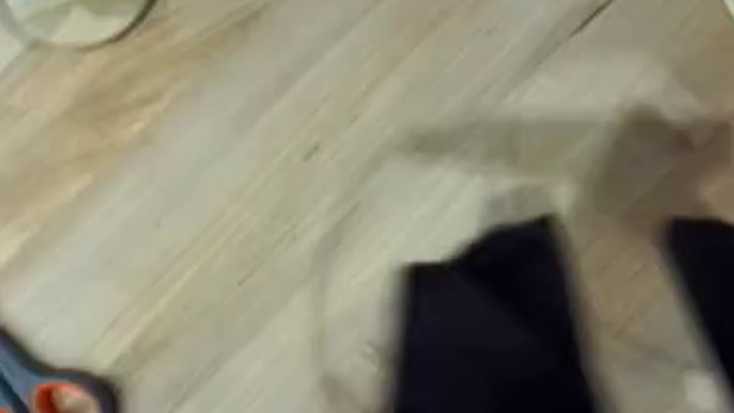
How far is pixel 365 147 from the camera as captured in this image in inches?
16.04

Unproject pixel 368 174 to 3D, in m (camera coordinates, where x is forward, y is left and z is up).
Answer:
(0.407, -0.002, 0.018)

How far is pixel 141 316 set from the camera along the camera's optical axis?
437 millimetres

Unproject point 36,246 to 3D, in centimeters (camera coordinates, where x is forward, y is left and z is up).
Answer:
(45.5, 19.7, -2.3)

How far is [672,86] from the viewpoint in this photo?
36.7 centimetres

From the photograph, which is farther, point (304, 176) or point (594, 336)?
point (304, 176)

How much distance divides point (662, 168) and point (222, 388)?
0.908 ft

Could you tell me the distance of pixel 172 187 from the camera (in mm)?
435

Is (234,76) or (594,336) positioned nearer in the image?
(594,336)

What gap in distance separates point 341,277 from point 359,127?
0.086 meters

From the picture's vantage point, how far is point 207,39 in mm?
433

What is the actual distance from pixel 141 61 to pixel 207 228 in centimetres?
11.0

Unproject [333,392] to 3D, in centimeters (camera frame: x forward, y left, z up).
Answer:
(40.8, 1.8, -10.4)

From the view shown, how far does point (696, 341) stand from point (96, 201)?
0.353 m

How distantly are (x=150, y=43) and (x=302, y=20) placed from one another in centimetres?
9.5

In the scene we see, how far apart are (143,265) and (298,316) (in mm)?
99

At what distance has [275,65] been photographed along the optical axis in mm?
422

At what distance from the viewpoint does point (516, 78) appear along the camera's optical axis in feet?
1.273

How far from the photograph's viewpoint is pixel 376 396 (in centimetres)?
40.2

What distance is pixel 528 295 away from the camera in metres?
0.156

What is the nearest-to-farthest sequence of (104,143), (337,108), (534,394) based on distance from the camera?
(534,394)
(337,108)
(104,143)

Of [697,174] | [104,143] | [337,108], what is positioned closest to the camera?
[697,174]

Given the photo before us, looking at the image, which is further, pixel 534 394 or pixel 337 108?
pixel 337 108
